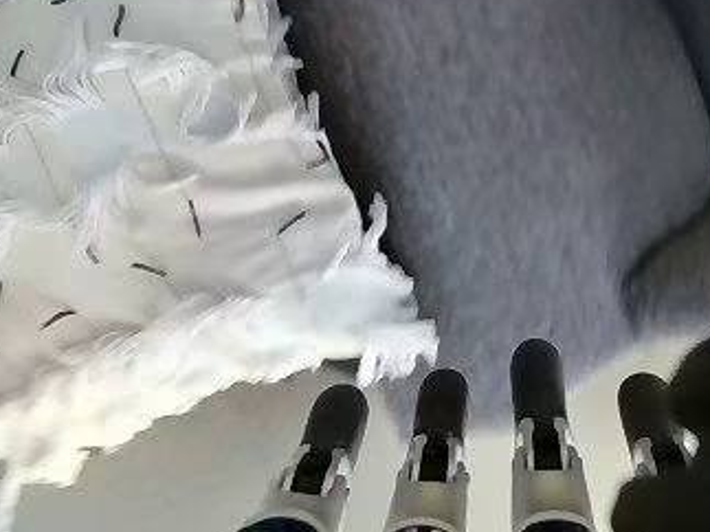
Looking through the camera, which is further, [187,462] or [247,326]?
[187,462]

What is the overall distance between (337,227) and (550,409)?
0.35 m

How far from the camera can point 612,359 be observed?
550 mm

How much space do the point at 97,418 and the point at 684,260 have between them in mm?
501

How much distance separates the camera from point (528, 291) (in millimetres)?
509

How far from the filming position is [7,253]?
0.52 m

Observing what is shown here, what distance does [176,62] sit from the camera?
467 mm

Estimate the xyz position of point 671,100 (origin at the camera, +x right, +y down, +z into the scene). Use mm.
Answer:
(379, -200, 751)

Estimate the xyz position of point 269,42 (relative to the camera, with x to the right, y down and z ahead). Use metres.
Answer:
(-0.060, -0.162, 0.502)

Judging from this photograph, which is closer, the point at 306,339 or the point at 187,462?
the point at 306,339

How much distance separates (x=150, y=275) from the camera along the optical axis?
0.48 metres

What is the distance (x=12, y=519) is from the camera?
63.0 centimetres

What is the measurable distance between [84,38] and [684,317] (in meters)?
0.50

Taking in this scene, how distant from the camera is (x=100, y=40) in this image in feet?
1.55

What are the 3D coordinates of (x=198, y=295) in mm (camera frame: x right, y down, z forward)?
(-100, 19, 479)

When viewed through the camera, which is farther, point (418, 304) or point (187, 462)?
point (187, 462)

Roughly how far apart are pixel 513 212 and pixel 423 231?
8.1cm

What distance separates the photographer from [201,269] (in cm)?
47.6

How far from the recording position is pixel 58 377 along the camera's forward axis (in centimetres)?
54.0

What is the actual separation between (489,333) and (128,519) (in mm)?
391

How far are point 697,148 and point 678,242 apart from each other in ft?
0.70
